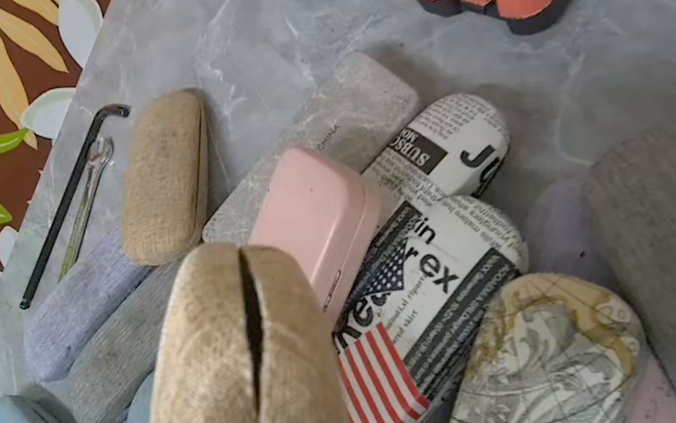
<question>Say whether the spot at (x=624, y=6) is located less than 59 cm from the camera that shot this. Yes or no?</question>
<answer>yes</answer>
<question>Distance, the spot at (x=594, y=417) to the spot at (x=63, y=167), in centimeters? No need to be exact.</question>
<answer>Around 50 cm, point to point.</answer>
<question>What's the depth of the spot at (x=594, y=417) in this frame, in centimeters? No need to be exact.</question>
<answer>Close to 24 cm.</answer>
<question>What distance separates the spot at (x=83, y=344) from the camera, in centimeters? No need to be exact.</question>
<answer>Its depth is about 42 cm.</answer>
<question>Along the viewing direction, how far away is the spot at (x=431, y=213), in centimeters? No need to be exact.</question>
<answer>Roughly 31 cm from the viewpoint.</answer>
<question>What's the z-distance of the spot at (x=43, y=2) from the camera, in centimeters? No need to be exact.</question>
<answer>Roughly 61 cm from the viewpoint.</answer>
